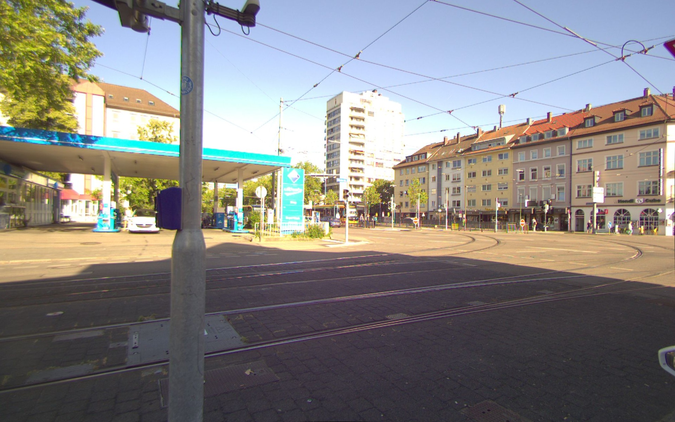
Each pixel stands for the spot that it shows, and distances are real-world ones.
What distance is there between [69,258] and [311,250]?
316 inches

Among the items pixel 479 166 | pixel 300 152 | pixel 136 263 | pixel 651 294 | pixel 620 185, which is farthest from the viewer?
pixel 479 166

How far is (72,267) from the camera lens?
8.81 m

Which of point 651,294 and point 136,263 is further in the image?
point 136,263

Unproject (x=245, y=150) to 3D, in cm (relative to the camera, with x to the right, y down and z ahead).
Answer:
(-622, -397, 2264)

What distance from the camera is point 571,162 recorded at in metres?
54.6

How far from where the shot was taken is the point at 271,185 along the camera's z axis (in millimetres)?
33898

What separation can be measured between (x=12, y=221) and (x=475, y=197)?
6812 cm

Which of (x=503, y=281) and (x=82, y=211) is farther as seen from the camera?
(x=82, y=211)

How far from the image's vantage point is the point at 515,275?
26.7ft

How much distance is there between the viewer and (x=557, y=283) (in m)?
7.23

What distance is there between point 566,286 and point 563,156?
58912 millimetres

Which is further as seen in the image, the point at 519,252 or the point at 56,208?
the point at 56,208

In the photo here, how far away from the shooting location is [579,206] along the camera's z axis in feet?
176

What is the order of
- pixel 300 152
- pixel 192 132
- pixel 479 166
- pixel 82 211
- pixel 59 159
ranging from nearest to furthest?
pixel 192 132 → pixel 59 159 → pixel 300 152 → pixel 82 211 → pixel 479 166

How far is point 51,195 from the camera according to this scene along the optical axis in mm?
37288

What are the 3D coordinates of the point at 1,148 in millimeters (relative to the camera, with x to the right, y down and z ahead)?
(-19548, -3632, 19981)

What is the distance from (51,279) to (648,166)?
61.9 meters

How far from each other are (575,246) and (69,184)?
6204 cm

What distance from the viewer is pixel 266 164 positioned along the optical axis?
25131 mm

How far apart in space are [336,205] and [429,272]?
141 feet

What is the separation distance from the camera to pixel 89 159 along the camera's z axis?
2396 cm

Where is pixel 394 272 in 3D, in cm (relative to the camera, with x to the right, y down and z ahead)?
(128, 133, 812)
